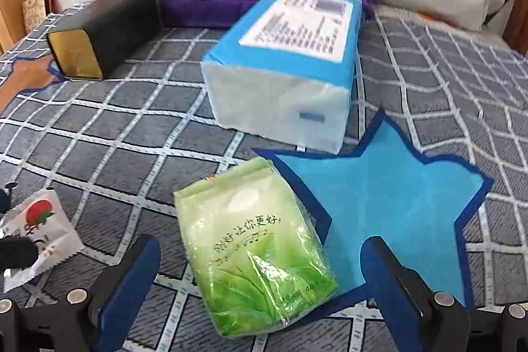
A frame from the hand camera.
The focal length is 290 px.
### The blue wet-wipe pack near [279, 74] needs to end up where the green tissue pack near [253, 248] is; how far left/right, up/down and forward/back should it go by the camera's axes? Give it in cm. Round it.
left by 1 cm, down by 8 cm and back by 4 cm

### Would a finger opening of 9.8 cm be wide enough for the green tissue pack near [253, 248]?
yep

